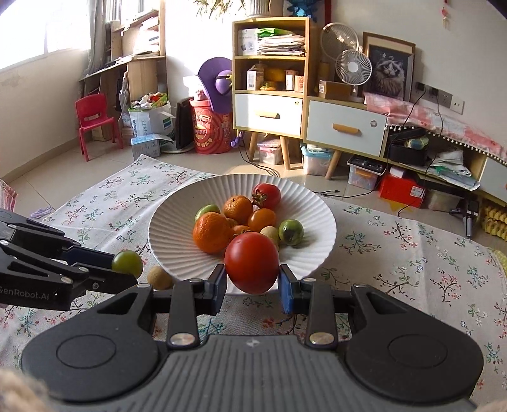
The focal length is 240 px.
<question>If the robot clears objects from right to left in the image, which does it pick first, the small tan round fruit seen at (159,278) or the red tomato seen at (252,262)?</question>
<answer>the red tomato</answer>
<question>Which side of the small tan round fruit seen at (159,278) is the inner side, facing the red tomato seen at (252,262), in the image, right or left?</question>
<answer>right</answer>
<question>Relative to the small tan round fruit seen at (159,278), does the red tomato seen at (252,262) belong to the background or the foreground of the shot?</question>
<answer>the foreground</answer>
